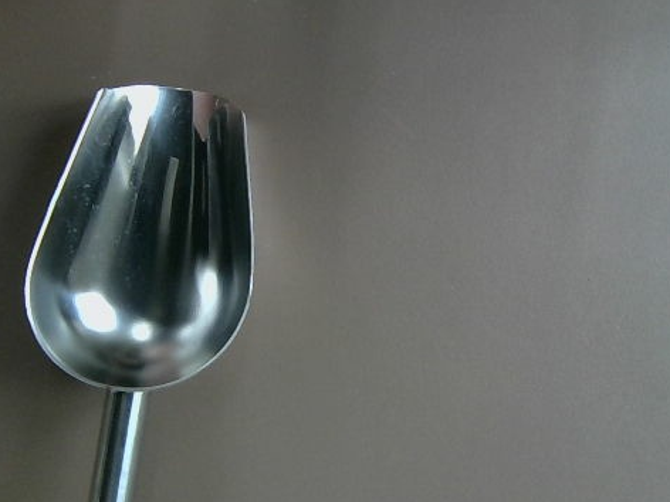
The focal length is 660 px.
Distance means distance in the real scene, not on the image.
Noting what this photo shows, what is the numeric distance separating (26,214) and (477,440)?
25.5 cm

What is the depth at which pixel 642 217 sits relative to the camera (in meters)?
0.342

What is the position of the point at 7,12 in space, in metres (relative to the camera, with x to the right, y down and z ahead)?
(-0.160, -0.117, 0.332)

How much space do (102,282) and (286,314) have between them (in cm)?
8.8

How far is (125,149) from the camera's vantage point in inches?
12.49

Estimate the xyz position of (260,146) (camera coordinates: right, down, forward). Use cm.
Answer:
(-3.8, -5.3, 33.6)

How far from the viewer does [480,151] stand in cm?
33.9

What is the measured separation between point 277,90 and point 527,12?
0.137m

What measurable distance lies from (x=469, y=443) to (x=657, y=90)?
213 mm

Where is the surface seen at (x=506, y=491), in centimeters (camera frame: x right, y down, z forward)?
(9.0, 12.7, 34.1)

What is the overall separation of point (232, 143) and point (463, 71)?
4.92 inches

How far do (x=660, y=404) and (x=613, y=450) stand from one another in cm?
3.5

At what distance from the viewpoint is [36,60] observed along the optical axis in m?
0.332

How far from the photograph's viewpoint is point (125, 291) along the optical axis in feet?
1.024

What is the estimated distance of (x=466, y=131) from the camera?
1.113 feet

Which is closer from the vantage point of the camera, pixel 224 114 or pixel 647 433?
pixel 224 114

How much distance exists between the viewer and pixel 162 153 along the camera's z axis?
32.1cm

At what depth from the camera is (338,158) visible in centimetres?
33.7

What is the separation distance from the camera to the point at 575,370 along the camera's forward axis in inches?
13.46
